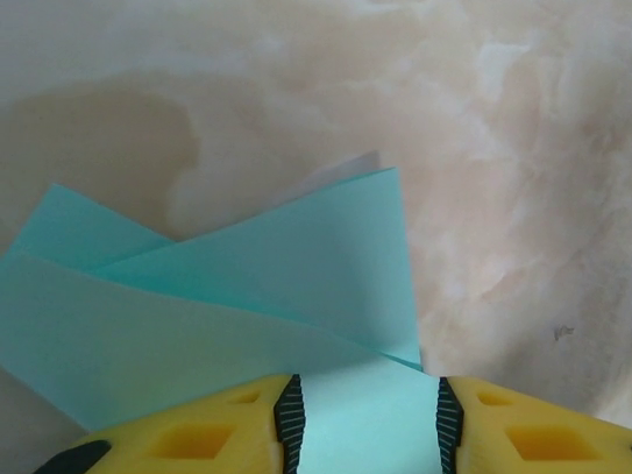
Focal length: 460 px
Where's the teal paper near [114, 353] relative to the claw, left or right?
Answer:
left
